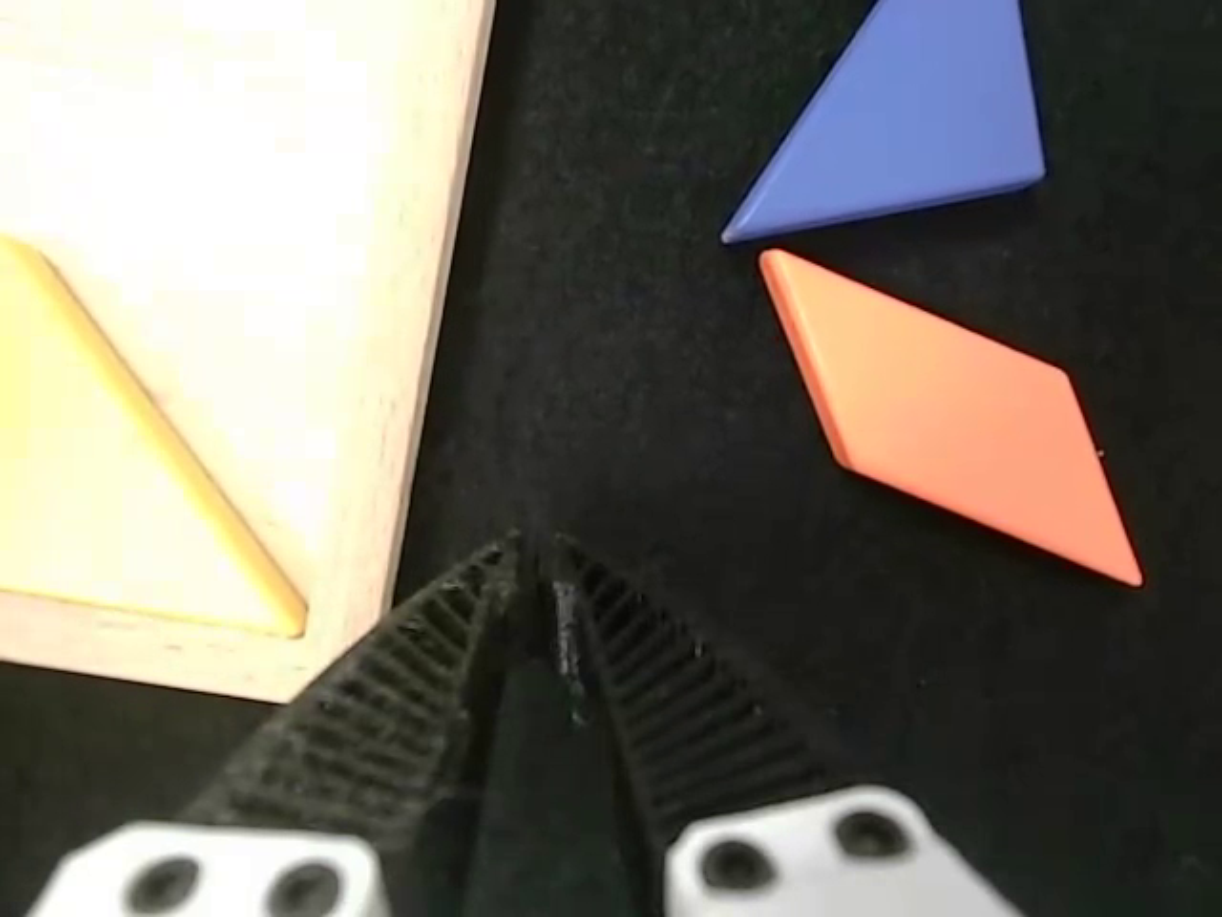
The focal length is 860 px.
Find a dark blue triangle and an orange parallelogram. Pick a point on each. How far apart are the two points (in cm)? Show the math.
Dark blue triangle: at (907, 125), depth ~ 12.9 cm
Orange parallelogram: at (949, 413), depth ~ 13.2 cm
Difference in the image plane ~ 4.4 cm
Depth difference = 13.2 - 12.9 = 0.3 cm
Distance = sqrt(difference in the image plane**2 + depth difference**2) = sqrt(4.4**2 + 0.3**2) = 4.4 cm
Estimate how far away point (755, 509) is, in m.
0.14
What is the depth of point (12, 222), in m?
0.13
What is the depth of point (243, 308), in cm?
13.3
